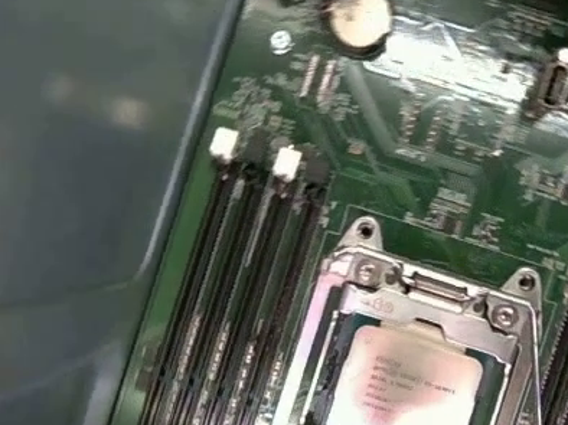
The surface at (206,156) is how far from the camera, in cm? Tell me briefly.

Close to 19.7cm.

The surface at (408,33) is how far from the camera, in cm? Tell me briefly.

Close to 19.1cm.

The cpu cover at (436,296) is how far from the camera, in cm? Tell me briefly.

Close to 17.9cm.

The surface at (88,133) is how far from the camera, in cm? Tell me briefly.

Close to 13.2cm.

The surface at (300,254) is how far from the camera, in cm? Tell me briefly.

Close to 19.0cm.

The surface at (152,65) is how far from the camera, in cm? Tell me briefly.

Close to 15.3cm.

